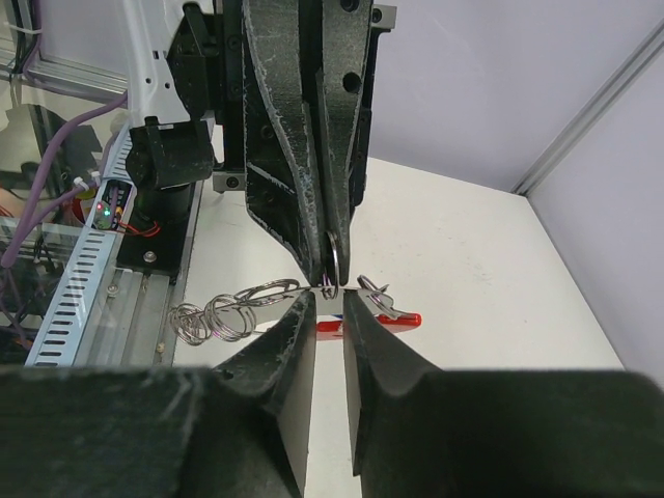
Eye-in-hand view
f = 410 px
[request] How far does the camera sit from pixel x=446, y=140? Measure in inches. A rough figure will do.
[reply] 34 inches
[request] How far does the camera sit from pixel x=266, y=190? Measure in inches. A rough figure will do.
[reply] 8 inches
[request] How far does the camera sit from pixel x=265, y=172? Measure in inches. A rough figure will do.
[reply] 7 inches
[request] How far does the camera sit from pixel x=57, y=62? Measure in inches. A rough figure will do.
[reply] 26 inches
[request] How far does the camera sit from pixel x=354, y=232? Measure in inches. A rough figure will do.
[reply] 25 inches
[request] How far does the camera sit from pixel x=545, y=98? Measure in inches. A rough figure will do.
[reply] 32 inches
